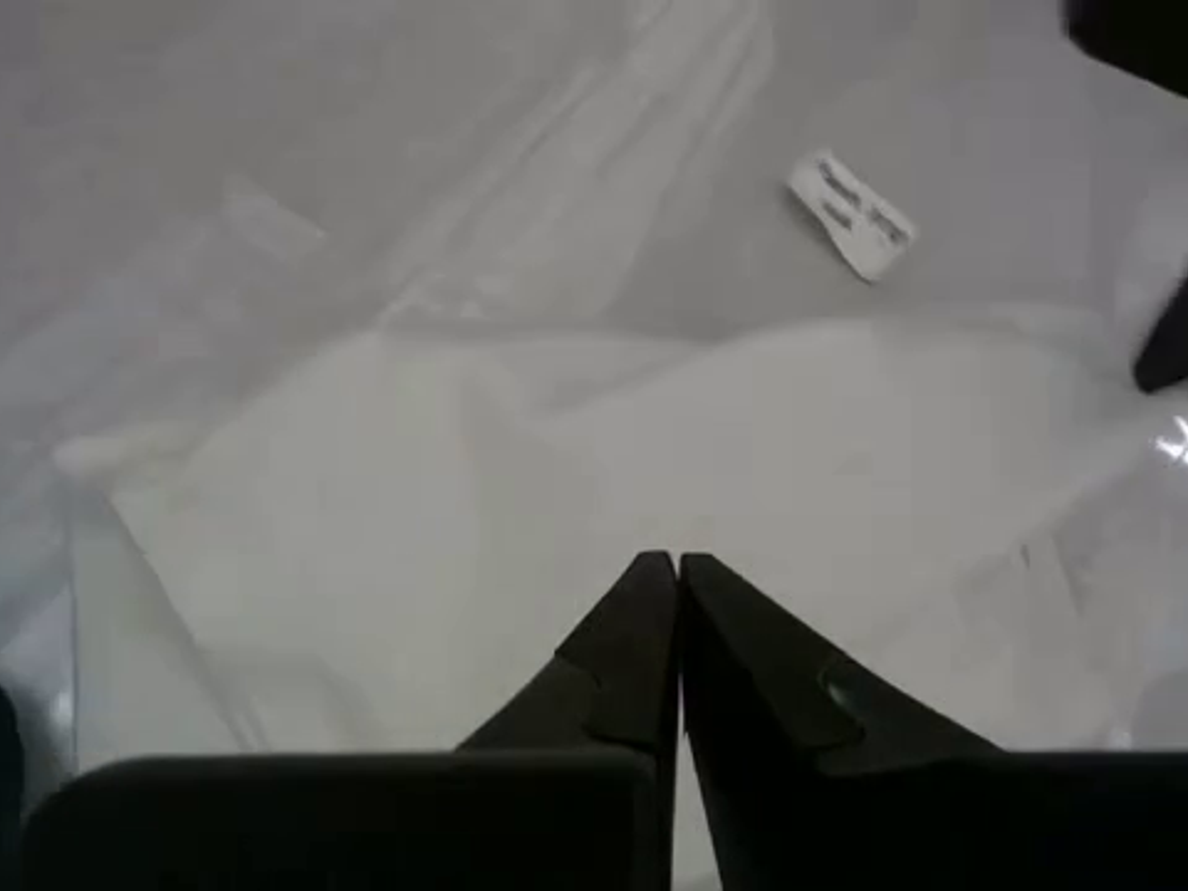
How long does the small label seen at (872, 233) measure from end to end? Use centimetres. Number only. Answer: 5.3
